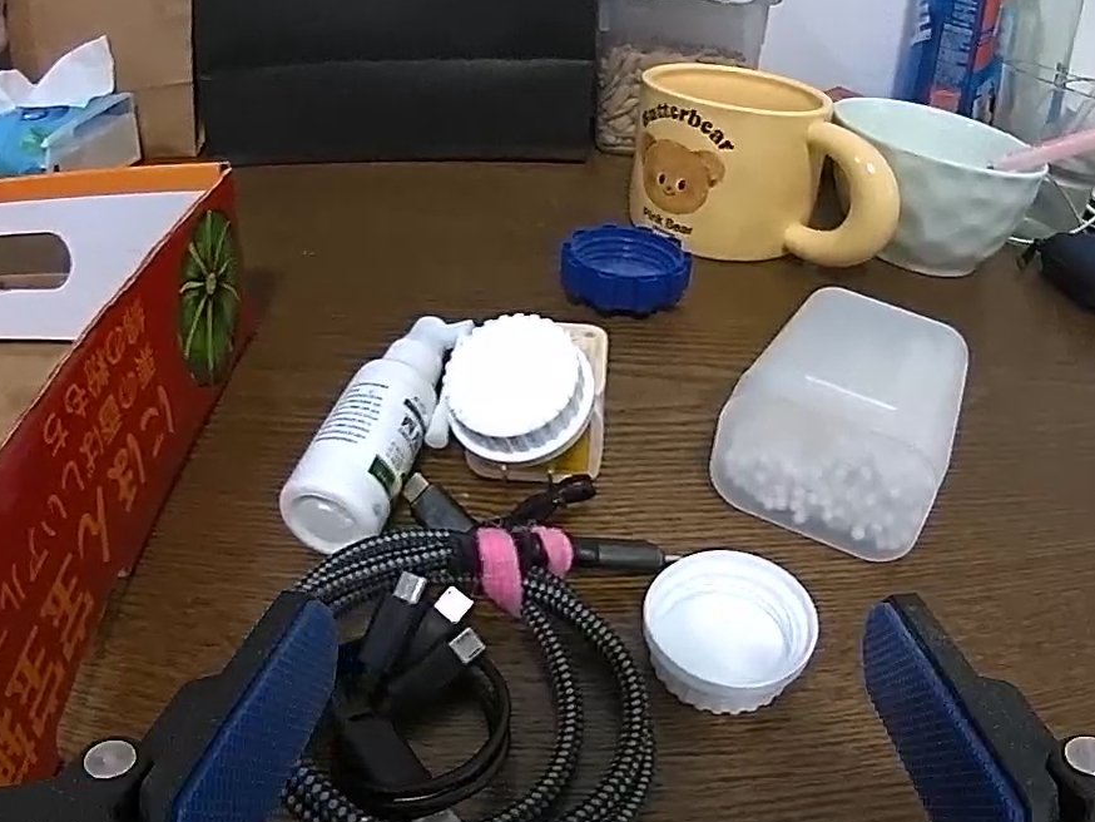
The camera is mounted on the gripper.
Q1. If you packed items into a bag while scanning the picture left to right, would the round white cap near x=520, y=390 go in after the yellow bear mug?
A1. no

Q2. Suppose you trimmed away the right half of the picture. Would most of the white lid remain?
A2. no

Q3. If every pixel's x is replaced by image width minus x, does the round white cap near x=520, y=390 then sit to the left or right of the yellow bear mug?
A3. right

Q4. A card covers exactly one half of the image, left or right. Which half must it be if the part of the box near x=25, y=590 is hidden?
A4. left

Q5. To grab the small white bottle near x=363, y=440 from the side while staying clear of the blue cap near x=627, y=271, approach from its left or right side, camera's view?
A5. left

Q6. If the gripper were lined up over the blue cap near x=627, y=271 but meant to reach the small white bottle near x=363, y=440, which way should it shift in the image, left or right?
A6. left

